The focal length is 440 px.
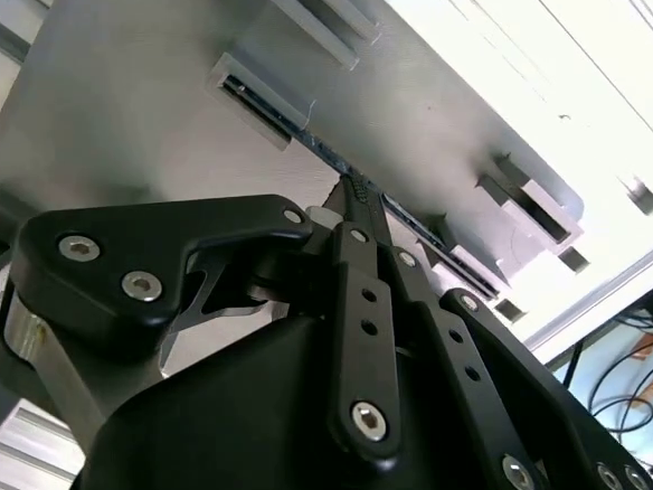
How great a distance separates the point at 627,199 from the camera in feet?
0.65

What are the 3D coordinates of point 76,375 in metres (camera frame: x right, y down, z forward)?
(-0.040, 0.021, 0.070)

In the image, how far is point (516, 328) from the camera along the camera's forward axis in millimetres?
234

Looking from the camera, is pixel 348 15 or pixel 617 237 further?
pixel 617 237

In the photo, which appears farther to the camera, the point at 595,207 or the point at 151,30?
the point at 595,207

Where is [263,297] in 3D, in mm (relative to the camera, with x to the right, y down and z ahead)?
(-16, 13, 112)

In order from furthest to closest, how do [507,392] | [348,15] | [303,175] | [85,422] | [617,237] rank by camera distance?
[617,237]
[303,175]
[348,15]
[507,392]
[85,422]

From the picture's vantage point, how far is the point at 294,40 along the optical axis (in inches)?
6.25

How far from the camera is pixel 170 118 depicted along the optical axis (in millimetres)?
173

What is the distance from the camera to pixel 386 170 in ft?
0.60

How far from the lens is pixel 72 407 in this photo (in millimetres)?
72

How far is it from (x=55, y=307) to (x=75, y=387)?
0.01 m

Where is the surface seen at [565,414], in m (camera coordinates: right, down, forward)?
(0.049, 0.035, 0.092)

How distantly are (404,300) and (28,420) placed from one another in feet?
0.90

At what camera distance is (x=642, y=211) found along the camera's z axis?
201 millimetres

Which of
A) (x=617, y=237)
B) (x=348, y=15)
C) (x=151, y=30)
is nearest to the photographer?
(x=348, y=15)

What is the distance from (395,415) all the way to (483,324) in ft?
0.18

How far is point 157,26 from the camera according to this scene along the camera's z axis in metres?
0.16

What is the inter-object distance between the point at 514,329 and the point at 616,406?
1.40 metres

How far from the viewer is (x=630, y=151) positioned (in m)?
0.19

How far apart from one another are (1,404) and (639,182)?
0.24m

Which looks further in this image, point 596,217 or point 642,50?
point 596,217

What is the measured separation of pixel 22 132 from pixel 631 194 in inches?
10.32
